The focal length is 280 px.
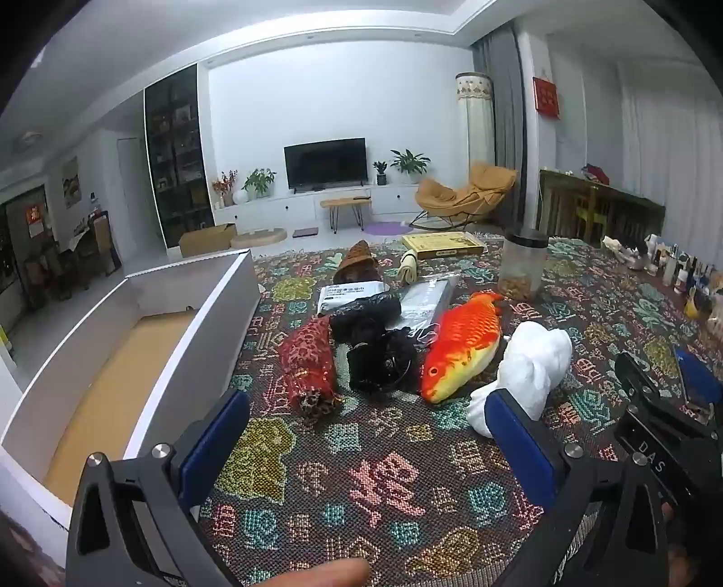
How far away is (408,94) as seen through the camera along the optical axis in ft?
7.51

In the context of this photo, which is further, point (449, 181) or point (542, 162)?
point (449, 181)

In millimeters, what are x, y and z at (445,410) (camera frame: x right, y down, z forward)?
(84, 106, 275)

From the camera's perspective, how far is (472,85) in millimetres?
2004

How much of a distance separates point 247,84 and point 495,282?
333.8cm

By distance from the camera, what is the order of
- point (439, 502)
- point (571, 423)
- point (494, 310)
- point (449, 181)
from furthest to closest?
1. point (449, 181)
2. point (494, 310)
3. point (571, 423)
4. point (439, 502)

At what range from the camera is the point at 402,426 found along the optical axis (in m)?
0.26

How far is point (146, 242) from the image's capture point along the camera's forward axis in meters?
2.91

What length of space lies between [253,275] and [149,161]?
3.51 metres

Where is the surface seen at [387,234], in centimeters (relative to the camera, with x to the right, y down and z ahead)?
(20.1, -71.0, 251.7)

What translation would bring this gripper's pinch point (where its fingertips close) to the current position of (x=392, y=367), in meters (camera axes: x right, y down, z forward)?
(0.030, 0.028, 0.176)

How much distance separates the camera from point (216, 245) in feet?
8.39

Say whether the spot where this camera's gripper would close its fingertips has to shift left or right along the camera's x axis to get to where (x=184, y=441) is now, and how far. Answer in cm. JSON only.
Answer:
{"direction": "left", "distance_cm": 5.6}

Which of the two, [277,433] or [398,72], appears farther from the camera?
[398,72]

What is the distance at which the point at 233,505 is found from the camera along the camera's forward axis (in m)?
0.18

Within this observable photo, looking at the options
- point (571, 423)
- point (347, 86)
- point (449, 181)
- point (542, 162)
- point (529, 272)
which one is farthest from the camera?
point (449, 181)

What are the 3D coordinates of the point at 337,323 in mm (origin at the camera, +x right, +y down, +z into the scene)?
(-38, 18, 379)

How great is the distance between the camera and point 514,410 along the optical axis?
0.09 metres

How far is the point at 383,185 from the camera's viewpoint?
9.035 feet

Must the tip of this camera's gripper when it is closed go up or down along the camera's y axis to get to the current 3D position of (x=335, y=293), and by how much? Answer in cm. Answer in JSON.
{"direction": "up", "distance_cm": 6.3}

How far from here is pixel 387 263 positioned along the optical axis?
24.46 inches

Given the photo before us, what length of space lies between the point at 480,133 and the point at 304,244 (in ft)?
6.98

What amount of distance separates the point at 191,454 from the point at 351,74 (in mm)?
3318

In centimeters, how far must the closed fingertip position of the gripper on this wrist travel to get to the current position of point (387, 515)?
14.2

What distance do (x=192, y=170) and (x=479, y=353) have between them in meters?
3.43

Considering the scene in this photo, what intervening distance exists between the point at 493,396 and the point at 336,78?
3.28m

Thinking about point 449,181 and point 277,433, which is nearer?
point 277,433
